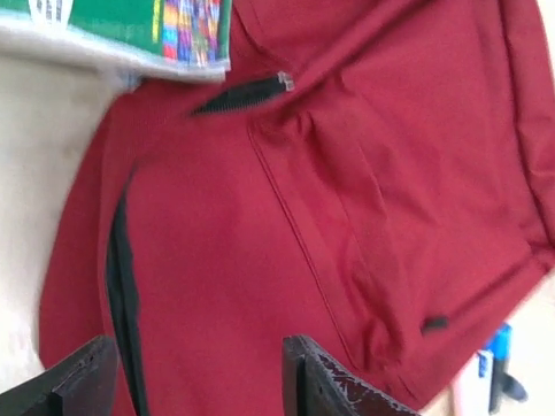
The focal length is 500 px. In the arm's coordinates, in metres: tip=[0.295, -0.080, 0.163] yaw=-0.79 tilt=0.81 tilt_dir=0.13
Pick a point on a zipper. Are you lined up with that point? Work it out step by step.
Zipper: at (253, 93)
Where the gripper would land if lowered vertically: (78, 262)
Offset right in the picture: about 0.087 m
Offset up in the picture: about 0.087 m
Picture right, in the arm's axes = (cos(yaw), sin(yaw)) = (cos(-0.79), sin(-0.79)) = (0.704, -0.710)
Picture up, in the arm's axes = (-sin(yaw), cos(yaw)) = (0.710, 0.704)
Move = offset right * picture right + offset up * picture up = 0.087 * (0.704, -0.710) + 0.087 * (0.710, 0.704) = (0.123, -0.001) m
New position = tip + move = (0.295, -0.080) + (0.123, -0.001) = (0.418, -0.081) m
Length of the move = sqrt(0.123^2 + (-0.001)^2) = 0.123 m
Lined up (within 0.02 m)? 0.123 >= 0.02, so no
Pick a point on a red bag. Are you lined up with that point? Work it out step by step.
Red bag: at (326, 200)
Where the gripper would land if lowered vertically: (78, 262)
Offset right in the picture: about 0.162 m
Offset up in the picture: about 0.025 m
Picture right, in the arm's axes = (cos(yaw), sin(yaw)) = (cos(-0.79), sin(-0.79)) = (0.704, -0.710)
Picture up, in the arm's axes = (-sin(yaw), cos(yaw)) = (0.710, 0.704)
Move = offset right * picture right + offset up * picture up = 0.162 * (0.704, -0.710) + 0.025 * (0.710, 0.704) = (0.132, -0.097) m
New position = tip + move = (0.295, -0.080) + (0.132, -0.097) = (0.427, -0.177) m
Length of the move = sqrt(0.132^2 + (-0.097)^2) = 0.164 m
Lined up (within 0.02 m)? 0.164 >= 0.02, so no
